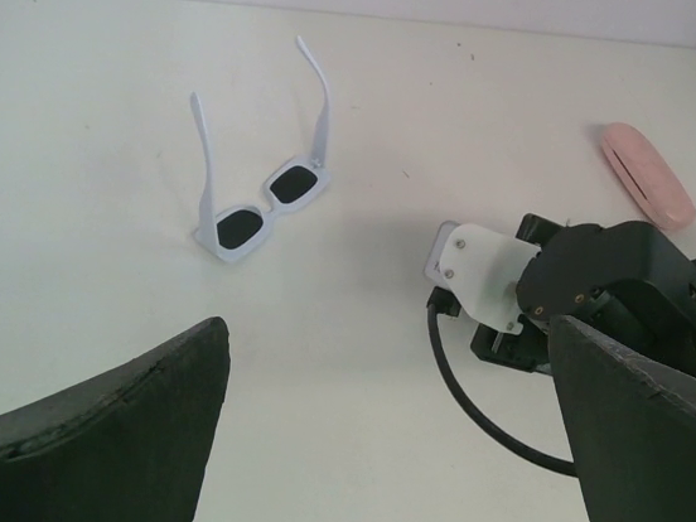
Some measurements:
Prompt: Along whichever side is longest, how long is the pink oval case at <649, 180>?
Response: 6.1 inches

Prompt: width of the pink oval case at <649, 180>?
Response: 2.2 inches

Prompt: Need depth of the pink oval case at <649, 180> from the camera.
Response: 24.9 inches

